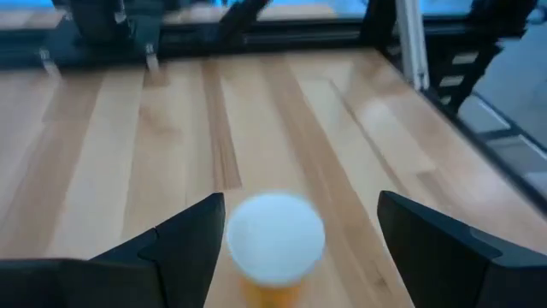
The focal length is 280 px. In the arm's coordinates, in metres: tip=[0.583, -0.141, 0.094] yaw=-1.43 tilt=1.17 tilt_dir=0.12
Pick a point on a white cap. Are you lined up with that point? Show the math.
White cap: pixel (276, 231)
Spot straight below the gripper: (296, 234)
Error right in the picture: about -0.009 m
Error up in the picture: about 0.001 m
Picture right, in the arm's axes = (cos(yaw), sin(yaw)) = (cos(-1.43), sin(-1.43)) = (0.140, -0.990)
Picture up, in the arm's axes = (-sin(yaw), cos(yaw)) = (0.990, 0.140)
Move = error right * picture right + error up * picture up = -0.009 * (0.140, -0.990) + 0.001 * (0.990, 0.140) = (0.000, 0.009) m
New position = tip + move = (0.583, -0.141) + (0.000, 0.009) = (0.583, -0.132) m
Distance to move = sqrt(0.000^2 + 0.009^2) = 0.009 m
Lined up (within 0.02 m)? 0.009 < 0.02, so yes
